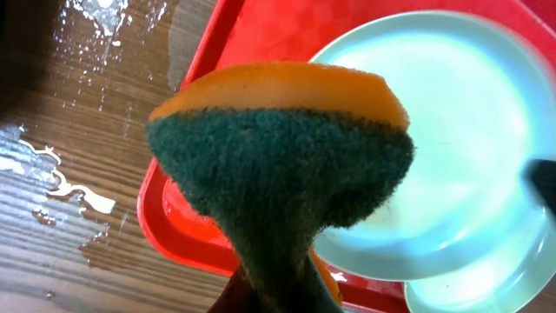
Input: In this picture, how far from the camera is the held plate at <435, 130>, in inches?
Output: 7.7 in.
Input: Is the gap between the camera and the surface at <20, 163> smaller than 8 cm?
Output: No.
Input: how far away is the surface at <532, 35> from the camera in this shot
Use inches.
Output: 8.8 in.
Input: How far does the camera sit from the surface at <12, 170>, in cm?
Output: 18.1 cm.
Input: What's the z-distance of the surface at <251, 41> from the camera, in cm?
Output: 18.4 cm.
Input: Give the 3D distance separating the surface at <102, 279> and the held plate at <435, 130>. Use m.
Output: 0.273 m.
